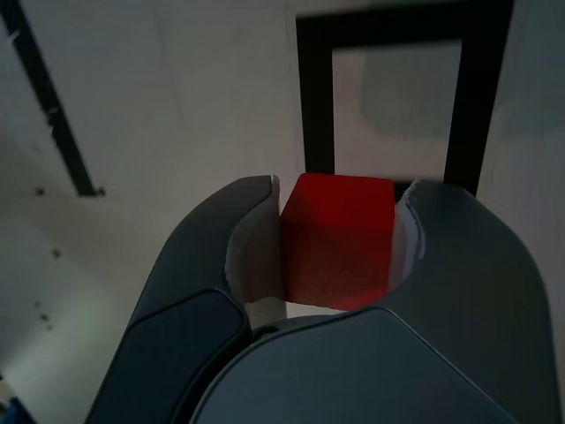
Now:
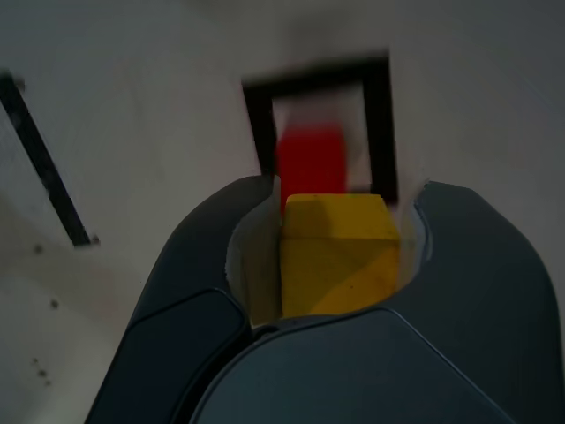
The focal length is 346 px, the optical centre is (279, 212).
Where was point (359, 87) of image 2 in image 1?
[457, 41]
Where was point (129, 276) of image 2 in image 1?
[136, 237]
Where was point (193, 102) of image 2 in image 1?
[230, 37]
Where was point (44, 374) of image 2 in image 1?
[46, 318]
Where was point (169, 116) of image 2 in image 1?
[197, 51]
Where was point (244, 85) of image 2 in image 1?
[299, 17]
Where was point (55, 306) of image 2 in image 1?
[56, 255]
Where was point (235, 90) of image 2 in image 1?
[287, 25]
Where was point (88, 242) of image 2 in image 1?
[94, 193]
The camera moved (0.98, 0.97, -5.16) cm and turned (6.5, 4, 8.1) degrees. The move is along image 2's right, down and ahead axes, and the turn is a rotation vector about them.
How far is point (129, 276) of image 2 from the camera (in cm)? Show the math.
Same point in image 1: (136, 237)
Lens distortion: small
Without the rotation = (136, 237) rotated by (-6.5, -4, -8.1) degrees = (112, 301)
Parallax in y = 301 - 276 = 25 px
Pixels from centre = 301 - 212 = 89 px
Depth = (focal length * move down - pixels from centre * move ahead) / parallax = (346 * 0.97 - 89 * (-5.16)) / 25 = (335.62 - (-459.24)) / 25 = 794.86 / 25 = 31.8 cm
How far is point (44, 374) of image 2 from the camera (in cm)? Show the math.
Same point in image 1: (46, 318)
Lens distortion: small
Without the rotation = (46, 318) rotated by (-6.5, -4, -8.1) degrees = (18, 407)
Parallax in y = 407 - 374 = 33 px
Pixels from centre = 407 - 212 = 195 px
Depth = (focal length * move down - pixels from centre * move ahead) / parallax = (346 * 0.97 - 195 * (-5.16)) / 33 = (335.62 - (-1006.2)) / 33 = 1341.82 / 33 = 40.7 cm
